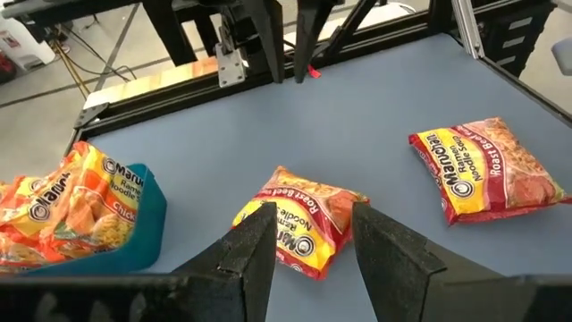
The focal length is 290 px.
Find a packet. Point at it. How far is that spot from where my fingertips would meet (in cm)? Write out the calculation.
Where the fingertips would meet: at (315, 214), depth ≈ 11.0 cm
Packet: at (315, 204), depth ≈ 31.0 cm
Forward = object depth - fingertip depth = 31.0 - 11.0 = 20.0 cm
Right of the fingertips ≈ 1.8 cm
Down from the fingertips ≈ 2.4 cm
Distance = √(forward² + right² + down²) = √(20.0² + 1.8² + 2.4²) = 20.2 cm
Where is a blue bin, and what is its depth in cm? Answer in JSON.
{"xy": [126, 259], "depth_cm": 32.0}
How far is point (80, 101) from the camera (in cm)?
239.9
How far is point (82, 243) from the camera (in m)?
0.284
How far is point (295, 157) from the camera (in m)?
0.423
